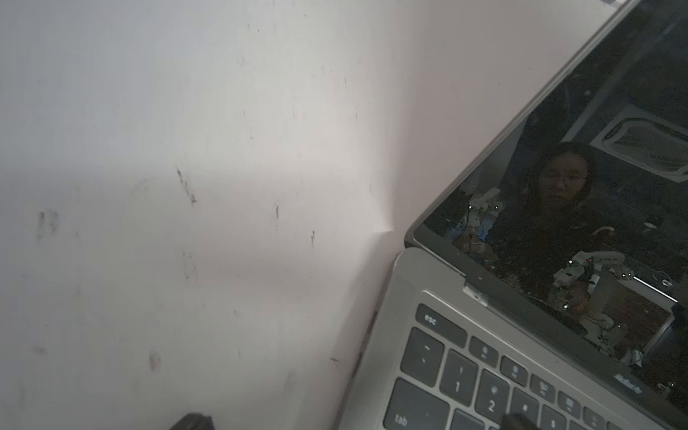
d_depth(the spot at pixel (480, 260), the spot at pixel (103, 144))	2.2 inches.
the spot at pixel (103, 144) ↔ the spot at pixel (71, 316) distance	2.1 inches.
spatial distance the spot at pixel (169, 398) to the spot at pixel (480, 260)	5.5 inches.
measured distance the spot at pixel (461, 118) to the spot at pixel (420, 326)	4.8 inches.
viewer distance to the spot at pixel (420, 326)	5.6 inches.
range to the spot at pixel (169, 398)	4.0 inches.
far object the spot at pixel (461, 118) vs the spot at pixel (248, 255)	The spot at pixel (461, 118).
